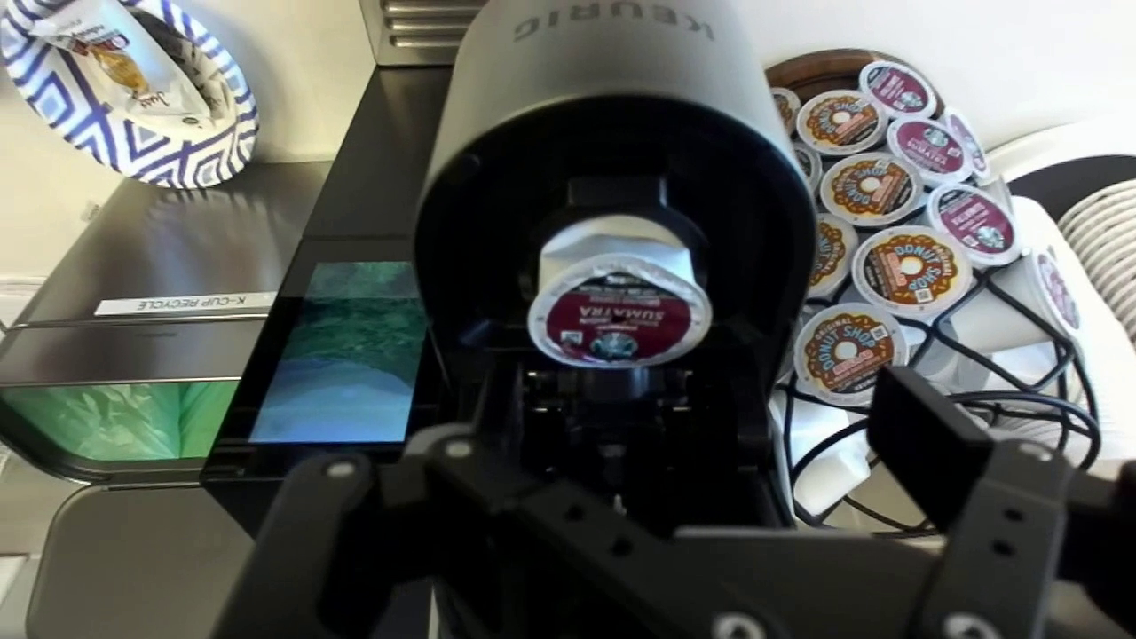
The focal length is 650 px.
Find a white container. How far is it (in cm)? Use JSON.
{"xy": [849, 340], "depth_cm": 30.9}
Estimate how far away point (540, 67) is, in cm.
16.9
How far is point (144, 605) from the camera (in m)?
0.426
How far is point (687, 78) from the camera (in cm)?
16.2
